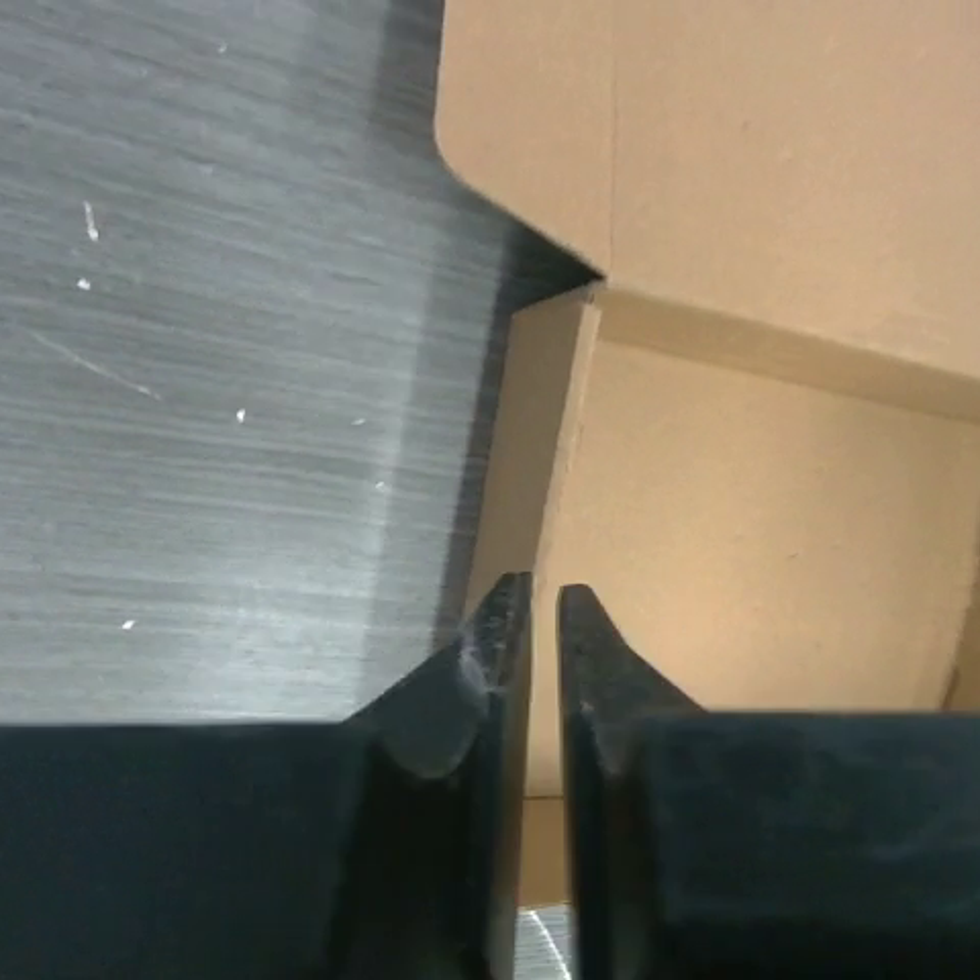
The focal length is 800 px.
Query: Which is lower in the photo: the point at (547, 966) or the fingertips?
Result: The point at (547, 966).
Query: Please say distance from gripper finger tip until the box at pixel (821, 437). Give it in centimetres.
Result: 22.7 cm.
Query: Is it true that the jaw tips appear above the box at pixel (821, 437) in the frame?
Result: No.
